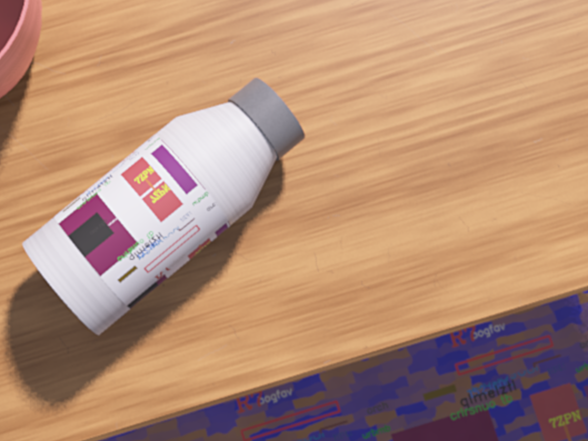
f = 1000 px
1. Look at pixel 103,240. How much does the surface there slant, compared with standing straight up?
88 degrees
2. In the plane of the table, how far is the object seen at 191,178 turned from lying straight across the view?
40 degrees
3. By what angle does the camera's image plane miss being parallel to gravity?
83 degrees
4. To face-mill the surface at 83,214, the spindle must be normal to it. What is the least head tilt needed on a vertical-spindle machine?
37 degrees
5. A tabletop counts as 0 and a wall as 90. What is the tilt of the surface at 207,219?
47 degrees
